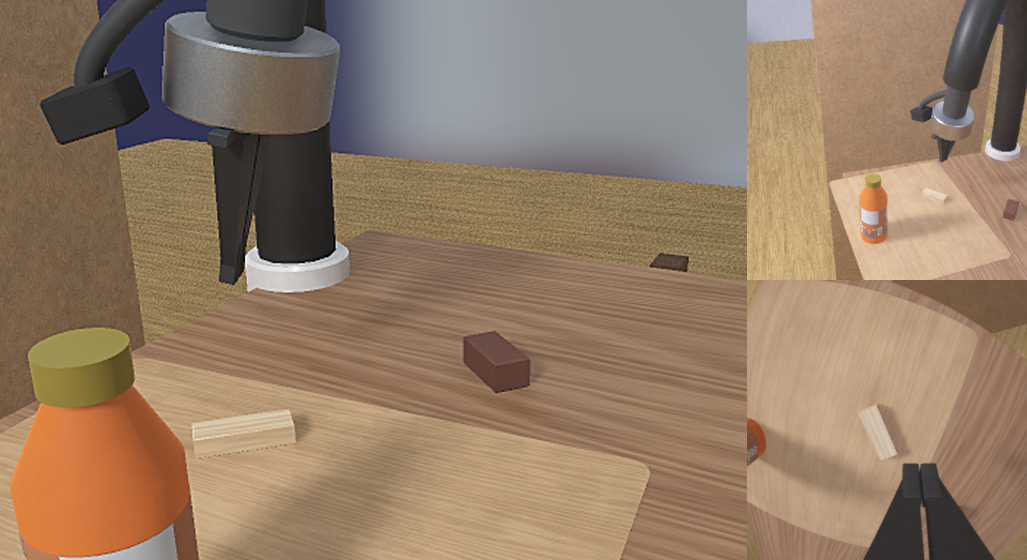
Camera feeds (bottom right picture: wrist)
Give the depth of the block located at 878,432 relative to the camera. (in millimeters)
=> In this image, the depth of the block located at 878,432 is roughly 170 mm.
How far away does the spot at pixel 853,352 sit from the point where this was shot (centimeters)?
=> The camera sees the spot at pixel 853,352 at a depth of 16.1 cm.
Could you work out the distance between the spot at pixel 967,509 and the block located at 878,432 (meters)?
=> A string stretched from the spot at pixel 967,509 to the block located at 878,432 would measure 0.184 m.
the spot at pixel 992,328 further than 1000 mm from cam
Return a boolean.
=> False
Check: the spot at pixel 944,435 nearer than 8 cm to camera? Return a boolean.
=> False
